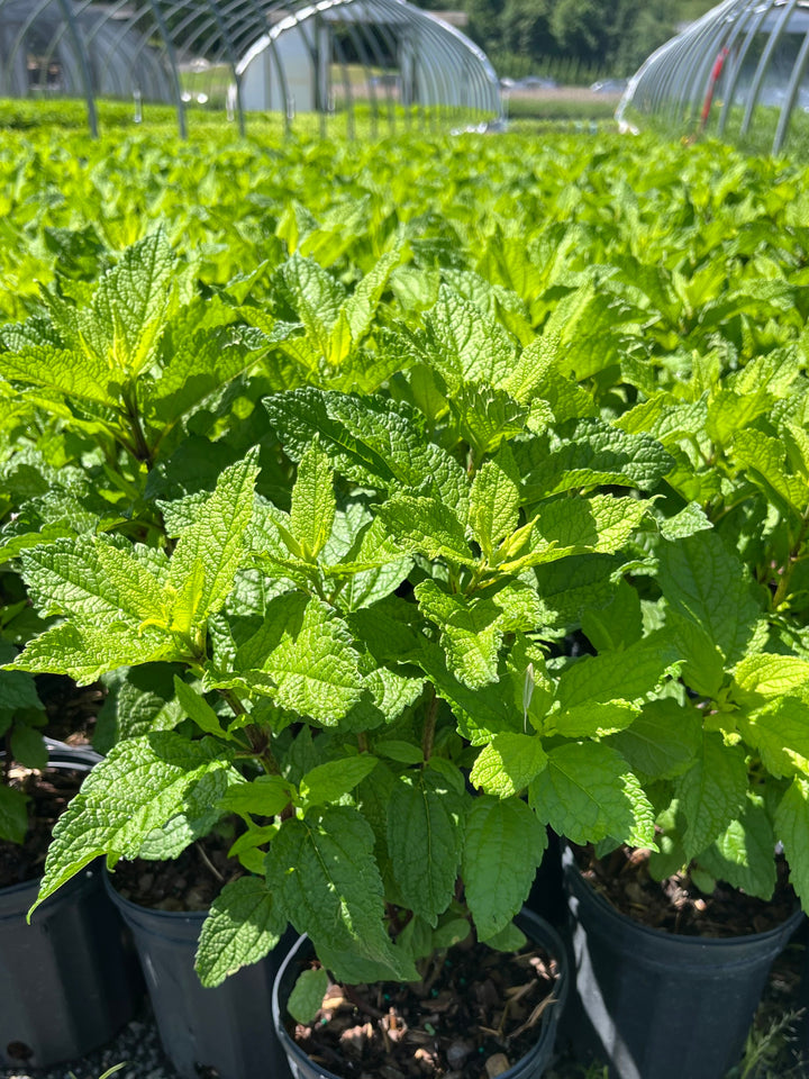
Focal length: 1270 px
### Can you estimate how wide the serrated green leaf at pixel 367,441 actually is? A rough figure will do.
0.05 m.

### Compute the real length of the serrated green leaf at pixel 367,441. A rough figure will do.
0.12 m.

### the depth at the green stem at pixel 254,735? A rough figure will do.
0.71 m.

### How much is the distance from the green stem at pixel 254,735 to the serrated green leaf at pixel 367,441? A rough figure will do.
0.18 m.

